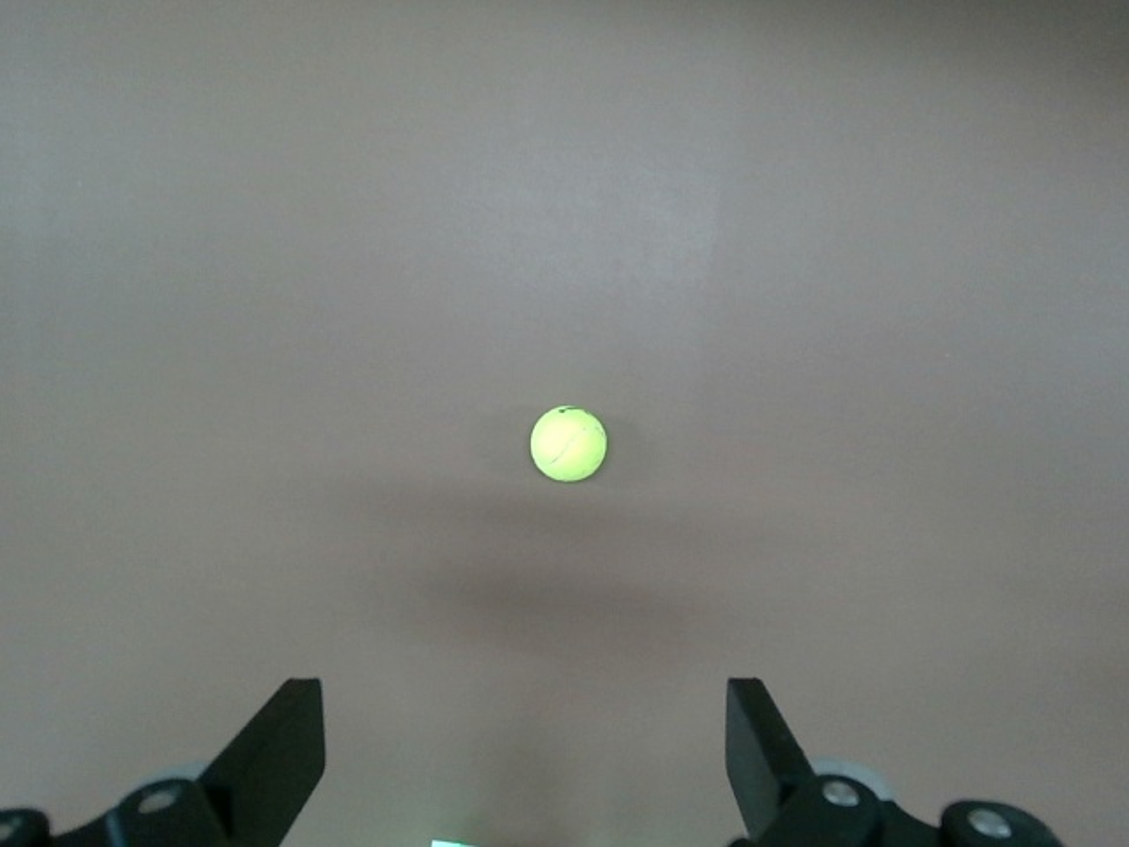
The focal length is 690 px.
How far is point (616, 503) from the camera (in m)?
0.635
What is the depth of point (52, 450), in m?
0.646
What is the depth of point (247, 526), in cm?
65.0
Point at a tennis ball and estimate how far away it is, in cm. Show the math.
Pixel: (570, 440)
Edge pixels: (531, 443), (605, 443)
Apparent size = 605 - 531 = 74 px
Real size ≈ 6.5 cm
Depth = focal length · real size / apparent size = 690 · 6.5 / 74 = 60.6 cm
